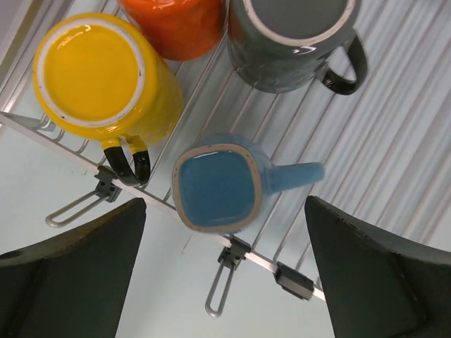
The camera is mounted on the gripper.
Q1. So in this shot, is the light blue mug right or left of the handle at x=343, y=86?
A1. left

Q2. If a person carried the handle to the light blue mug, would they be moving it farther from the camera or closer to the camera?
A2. closer

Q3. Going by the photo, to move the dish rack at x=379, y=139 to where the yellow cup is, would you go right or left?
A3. left

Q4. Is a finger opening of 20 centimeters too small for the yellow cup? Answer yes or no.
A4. No

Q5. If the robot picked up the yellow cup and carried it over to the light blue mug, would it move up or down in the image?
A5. down

